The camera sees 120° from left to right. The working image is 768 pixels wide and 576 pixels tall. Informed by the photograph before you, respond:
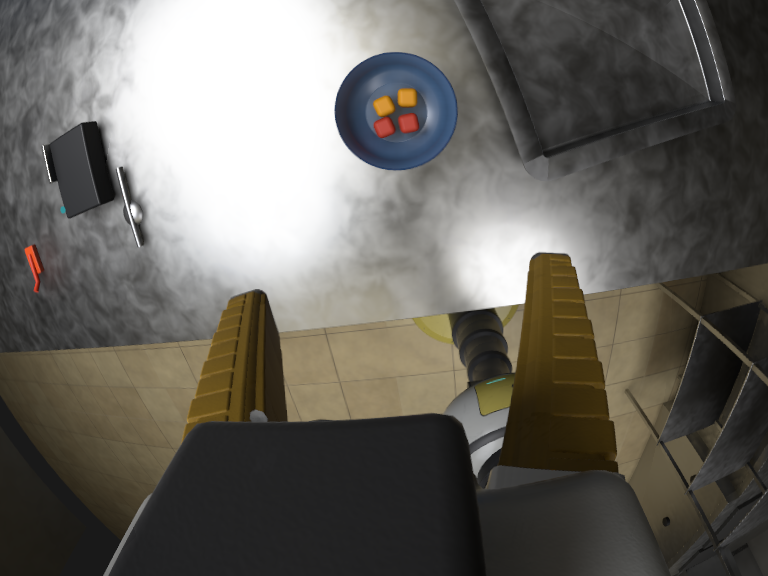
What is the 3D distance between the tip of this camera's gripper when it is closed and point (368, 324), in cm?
156.6

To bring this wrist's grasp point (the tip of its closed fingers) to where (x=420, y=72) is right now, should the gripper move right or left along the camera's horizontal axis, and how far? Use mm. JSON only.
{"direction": "right", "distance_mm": 49}

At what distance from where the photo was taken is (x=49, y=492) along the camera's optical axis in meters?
3.342

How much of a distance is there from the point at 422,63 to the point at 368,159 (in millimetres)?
168

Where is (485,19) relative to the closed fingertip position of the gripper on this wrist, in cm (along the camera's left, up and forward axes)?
(-14.2, 39.7, 25.3)

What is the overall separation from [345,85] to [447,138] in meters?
0.170

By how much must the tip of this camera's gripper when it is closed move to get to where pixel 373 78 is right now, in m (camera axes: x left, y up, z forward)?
(0.023, 0.327, 0.333)

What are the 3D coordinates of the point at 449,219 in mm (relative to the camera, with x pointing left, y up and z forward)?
(-111, 116, 607)

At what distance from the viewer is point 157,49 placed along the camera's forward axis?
19.15 inches

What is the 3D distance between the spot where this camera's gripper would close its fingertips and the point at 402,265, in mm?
479

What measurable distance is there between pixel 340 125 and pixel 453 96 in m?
0.172

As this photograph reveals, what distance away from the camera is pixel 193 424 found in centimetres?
8.2

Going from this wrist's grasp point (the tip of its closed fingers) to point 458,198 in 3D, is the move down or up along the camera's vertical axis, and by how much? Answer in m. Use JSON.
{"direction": "up", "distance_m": 0.154}

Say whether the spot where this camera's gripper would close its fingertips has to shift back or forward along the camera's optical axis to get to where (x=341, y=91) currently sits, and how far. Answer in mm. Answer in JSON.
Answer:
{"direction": "forward", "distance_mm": 312}

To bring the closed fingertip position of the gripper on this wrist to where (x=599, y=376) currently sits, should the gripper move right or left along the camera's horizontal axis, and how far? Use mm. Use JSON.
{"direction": "right", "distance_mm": 44}

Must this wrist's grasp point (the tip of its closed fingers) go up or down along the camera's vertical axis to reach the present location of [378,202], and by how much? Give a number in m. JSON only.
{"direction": "up", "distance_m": 0.147}

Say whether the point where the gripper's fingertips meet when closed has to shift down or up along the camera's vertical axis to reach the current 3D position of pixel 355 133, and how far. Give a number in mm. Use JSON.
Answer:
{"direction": "up", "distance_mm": 245}

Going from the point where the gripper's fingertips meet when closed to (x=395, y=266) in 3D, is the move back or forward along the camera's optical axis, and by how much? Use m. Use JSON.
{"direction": "forward", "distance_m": 0.478}

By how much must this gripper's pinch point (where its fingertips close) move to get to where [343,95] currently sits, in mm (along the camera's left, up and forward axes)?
(67, 291, 323)

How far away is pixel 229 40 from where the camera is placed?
0.487 meters
